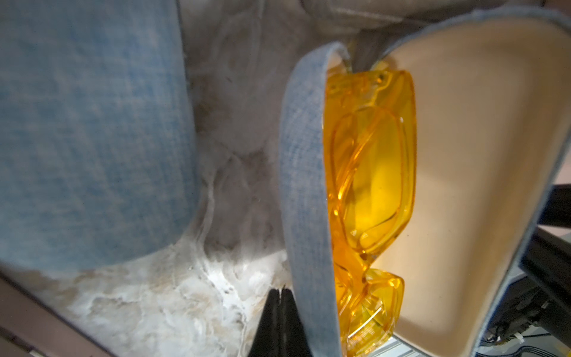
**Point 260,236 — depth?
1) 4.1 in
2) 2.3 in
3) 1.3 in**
1)

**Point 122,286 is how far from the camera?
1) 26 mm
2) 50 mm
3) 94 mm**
3)

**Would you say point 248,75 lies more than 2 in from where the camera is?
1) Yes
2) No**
1)

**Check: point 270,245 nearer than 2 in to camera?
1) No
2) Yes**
1)

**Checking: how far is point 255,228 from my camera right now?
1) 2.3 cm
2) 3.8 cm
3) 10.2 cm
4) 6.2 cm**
3)

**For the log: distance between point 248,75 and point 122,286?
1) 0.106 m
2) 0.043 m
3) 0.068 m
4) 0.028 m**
1)

